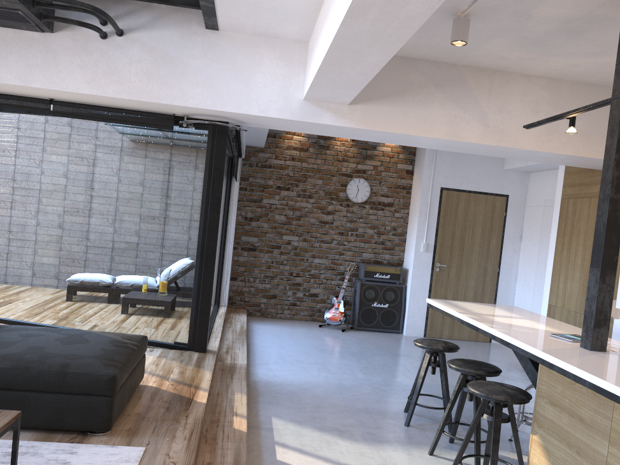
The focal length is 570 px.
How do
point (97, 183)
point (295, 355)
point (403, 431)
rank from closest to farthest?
point (403, 431)
point (97, 183)
point (295, 355)

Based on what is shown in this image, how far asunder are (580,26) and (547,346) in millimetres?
2034

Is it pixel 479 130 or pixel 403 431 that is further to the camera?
pixel 479 130

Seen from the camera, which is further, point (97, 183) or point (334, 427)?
point (97, 183)

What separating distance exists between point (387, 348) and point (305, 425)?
3.10 metres

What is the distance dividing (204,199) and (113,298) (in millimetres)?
1268

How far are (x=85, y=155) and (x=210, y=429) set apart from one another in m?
2.97

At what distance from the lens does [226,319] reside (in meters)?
7.21

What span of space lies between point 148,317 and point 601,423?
3838 millimetres

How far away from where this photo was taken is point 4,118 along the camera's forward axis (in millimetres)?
5388

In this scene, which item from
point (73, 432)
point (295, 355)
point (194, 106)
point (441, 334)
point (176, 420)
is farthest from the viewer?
point (441, 334)

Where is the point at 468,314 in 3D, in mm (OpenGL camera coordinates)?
(1146, -599, -4081)

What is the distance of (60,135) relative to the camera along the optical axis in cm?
528

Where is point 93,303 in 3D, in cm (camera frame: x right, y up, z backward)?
(-200, -66, -522)

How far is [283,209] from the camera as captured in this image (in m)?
8.13

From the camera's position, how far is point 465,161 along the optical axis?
7.94 metres

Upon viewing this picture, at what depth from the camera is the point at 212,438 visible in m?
3.38

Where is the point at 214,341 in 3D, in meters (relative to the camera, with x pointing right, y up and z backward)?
(-0.93, -1.06, -5.50)

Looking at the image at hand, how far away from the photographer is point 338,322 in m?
7.78

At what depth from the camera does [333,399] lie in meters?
4.71

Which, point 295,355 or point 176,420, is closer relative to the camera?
point 176,420

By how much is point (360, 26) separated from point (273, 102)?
1842 mm

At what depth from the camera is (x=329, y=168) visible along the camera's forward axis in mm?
8185
